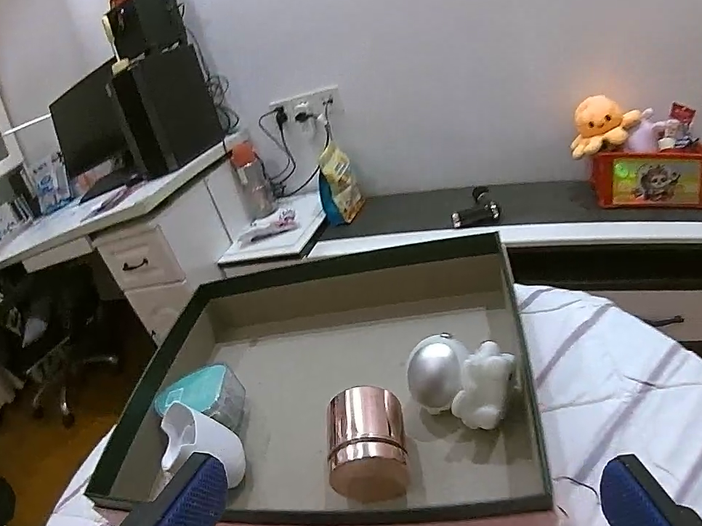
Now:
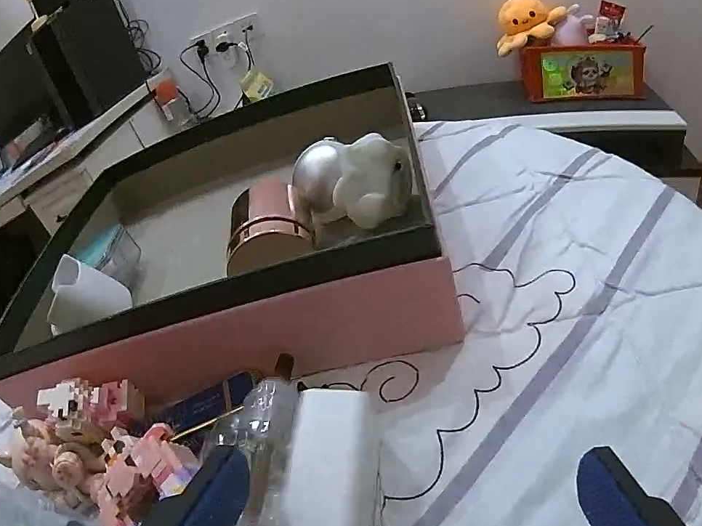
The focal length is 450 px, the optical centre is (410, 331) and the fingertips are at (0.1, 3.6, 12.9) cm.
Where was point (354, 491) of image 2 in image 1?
out of view
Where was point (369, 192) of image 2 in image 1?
[485, 405]
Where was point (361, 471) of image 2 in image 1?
out of view
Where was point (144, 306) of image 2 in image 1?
[275, 511]
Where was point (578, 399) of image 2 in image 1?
out of view
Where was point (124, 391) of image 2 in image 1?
out of view
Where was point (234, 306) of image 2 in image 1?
out of view
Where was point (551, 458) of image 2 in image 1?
out of view
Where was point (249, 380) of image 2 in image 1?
out of view
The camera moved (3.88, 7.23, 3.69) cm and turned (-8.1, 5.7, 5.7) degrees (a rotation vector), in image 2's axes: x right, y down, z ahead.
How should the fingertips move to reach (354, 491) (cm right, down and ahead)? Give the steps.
Match in image 1: out of view, so can't triangulate
Estimated depth ≈ 12.5 cm
Right of the camera ≈ -1.7 cm
Down from the camera ≈ 4.7 cm
Offset = (right, down, depth) − fingertips = (-1.7, 4.7, 12.5) − (0.1, 3.6, 12.9) = (-1.8, 1.1, -0.4) cm
Between the fingers? yes
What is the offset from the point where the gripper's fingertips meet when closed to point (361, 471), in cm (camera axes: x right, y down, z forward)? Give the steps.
Match in image 1: out of view, so can't triangulate
Estimated depth ≈ 13.2 cm
Right of the camera = (x − centre x) × depth / focal length = (361 − 410) × 13.2 / 450 = -1.4 cm
Down from the camera = (y − centre y) × depth / focal length = (471 − 331) × 13.2 / 450 = 4.1 cm
Offset = (right, down, depth) − fingertips = (-1.4, 4.1, 13.2) − (0.1, 3.6, 12.9) = (-1.5, 0.5, 0.3) cm
Between the fingers? yes
